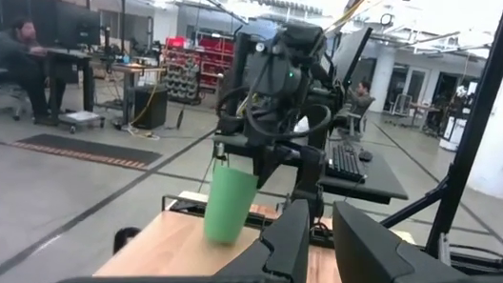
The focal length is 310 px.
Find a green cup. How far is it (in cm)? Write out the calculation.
Position in the image: (226, 204)
Endpoints: (207, 202), (248, 210)
Size in the image = √((248 - 207)² + (210 - 202)²) = 42 px
True size ≈ 7.1 cm
Distance from the camera = focal length · true size / size in the image = 310 · 7.1 / 42 = 52.4 cm
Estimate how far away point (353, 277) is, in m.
0.082
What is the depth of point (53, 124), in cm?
363.1
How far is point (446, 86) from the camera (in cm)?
495.2
